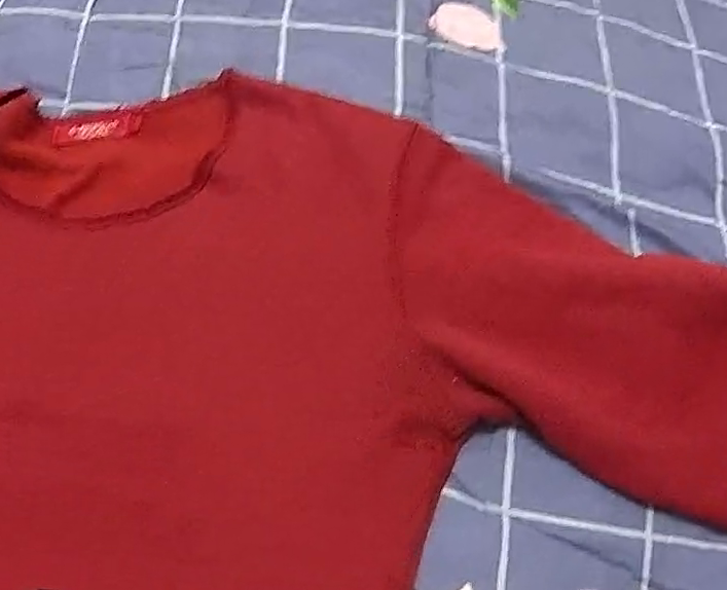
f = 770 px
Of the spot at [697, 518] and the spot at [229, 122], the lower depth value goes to the spot at [697, 518].
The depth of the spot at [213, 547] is 12.4 inches.
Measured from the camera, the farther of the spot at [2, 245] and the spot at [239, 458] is the spot at [2, 245].
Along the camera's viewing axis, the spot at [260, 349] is 14.0 inches out.
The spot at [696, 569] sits 12.6 inches from the camera.
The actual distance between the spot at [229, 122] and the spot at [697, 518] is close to 12.8 inches.
